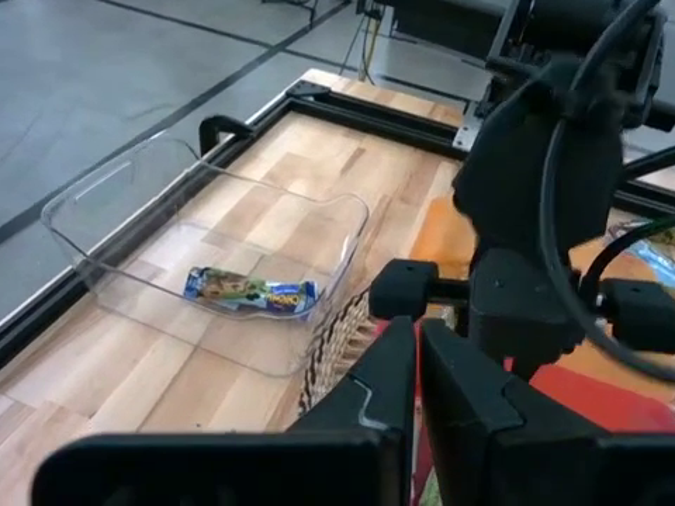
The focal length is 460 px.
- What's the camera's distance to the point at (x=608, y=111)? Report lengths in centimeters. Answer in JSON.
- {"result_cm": 16.8}
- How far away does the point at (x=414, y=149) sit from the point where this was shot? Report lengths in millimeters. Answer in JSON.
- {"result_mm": 725}
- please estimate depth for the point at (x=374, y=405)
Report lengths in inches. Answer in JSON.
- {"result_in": 2.5}
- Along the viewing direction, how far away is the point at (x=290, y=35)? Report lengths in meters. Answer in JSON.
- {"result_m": 3.280}
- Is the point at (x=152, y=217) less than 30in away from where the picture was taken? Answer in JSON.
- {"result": true}
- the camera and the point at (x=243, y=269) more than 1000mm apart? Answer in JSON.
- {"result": false}
